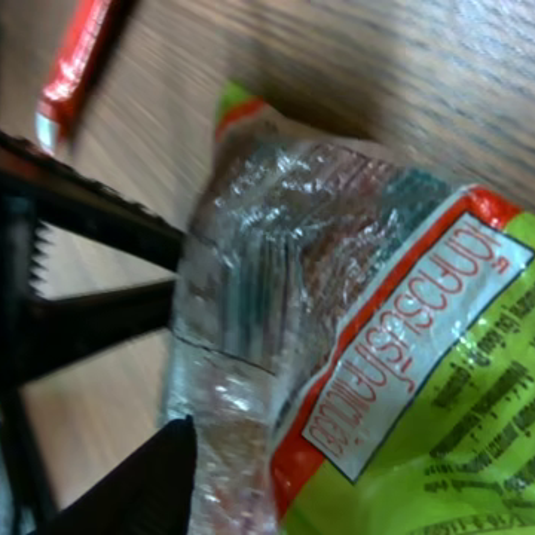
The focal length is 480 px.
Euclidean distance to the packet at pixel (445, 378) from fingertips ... 3.2 centimeters
